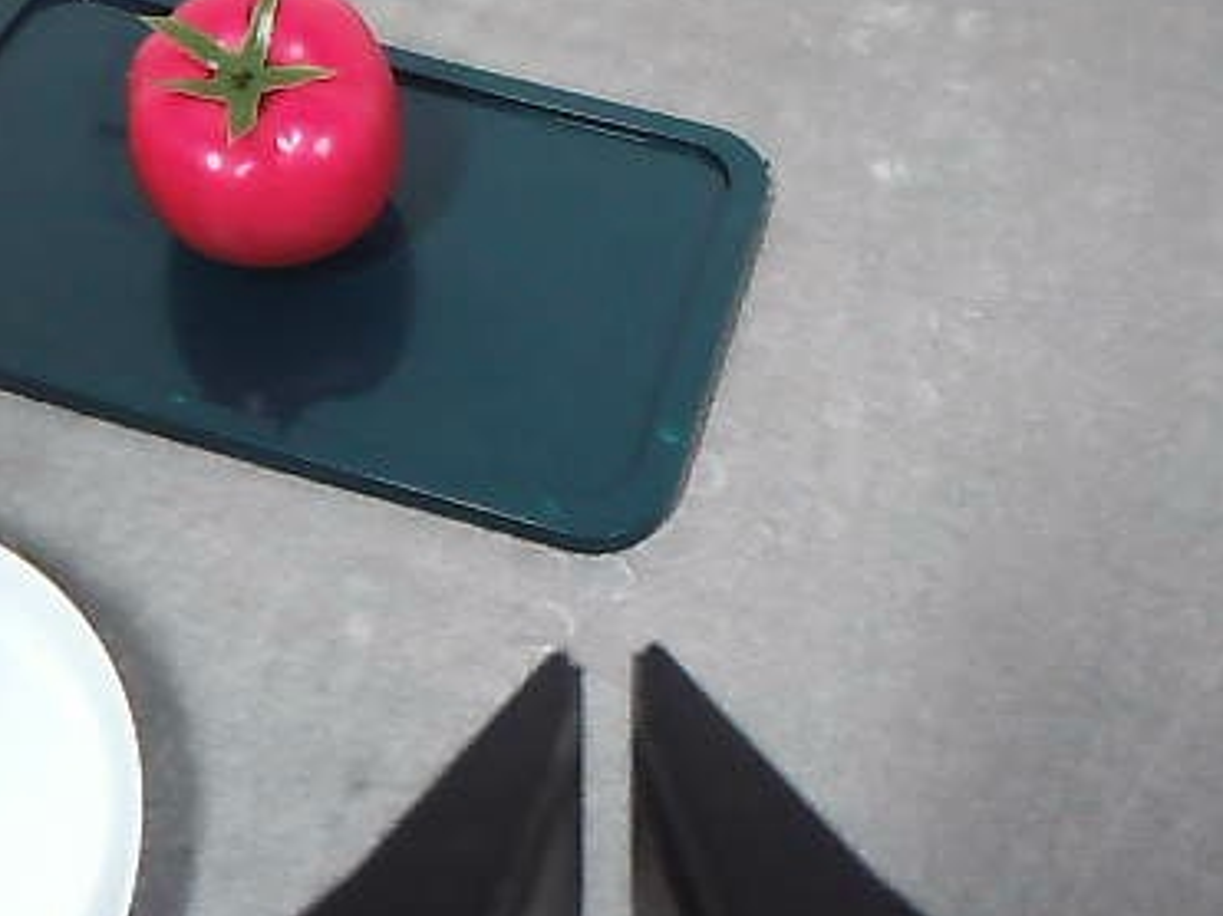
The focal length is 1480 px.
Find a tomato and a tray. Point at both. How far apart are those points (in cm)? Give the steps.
Tomato: pixel (262, 93), depth ≈ 40.4 cm
Tray: pixel (502, 364), depth ≈ 43.3 cm
Offset in the image plane ≈ 9.7 cm
Depth offset = 43.3 - 40.4 = 2.9 cm
Straight-line distance = sqrt(offset in the image plane^2 + depth offset^2) = sqrt(9.7^2 + 2.9^2) = 10.1 cm
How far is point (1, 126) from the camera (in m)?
0.477
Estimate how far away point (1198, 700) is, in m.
0.389
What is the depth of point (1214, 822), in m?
0.369
